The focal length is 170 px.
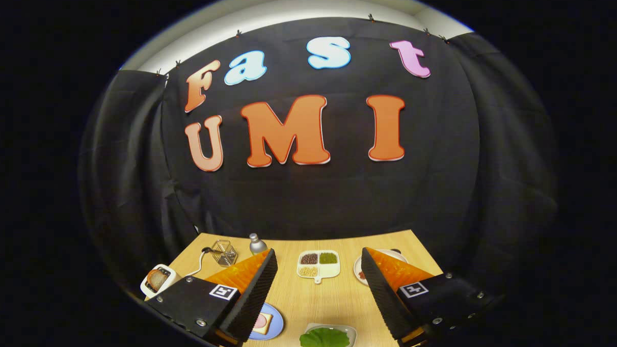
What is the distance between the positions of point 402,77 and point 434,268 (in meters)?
0.865

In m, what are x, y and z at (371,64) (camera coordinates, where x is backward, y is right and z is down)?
(-0.512, 0.247, -0.523)

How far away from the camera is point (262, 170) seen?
0.715 metres

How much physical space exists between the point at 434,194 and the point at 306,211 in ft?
1.936

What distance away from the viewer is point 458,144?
0.504m

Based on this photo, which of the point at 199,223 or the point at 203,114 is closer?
the point at 203,114

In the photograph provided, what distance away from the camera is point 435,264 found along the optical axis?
1.250ft

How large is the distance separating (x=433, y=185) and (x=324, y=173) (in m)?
0.488

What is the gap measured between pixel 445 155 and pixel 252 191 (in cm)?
89.0

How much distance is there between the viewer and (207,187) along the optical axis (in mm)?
851

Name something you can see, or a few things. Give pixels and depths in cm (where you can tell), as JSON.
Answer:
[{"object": "grey bottle", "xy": [257, 244], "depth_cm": 50.1}, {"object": "green leaf", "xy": [322, 342]}, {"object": "blue plate", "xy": [278, 322]}, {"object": "white toaster", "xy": [157, 279]}, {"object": "light wooden worktop", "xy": [315, 298], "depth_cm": 37.4}, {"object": "wire basket", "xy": [224, 252]}]

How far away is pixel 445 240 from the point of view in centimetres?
62.8

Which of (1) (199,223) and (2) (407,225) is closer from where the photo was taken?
(2) (407,225)

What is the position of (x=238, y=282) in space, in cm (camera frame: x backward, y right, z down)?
(-8.1, -4.9, 8.2)

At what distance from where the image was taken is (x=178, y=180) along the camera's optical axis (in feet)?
3.013

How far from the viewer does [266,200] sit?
0.754 m

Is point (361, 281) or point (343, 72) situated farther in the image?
point (343, 72)

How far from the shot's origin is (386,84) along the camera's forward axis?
52.1 cm
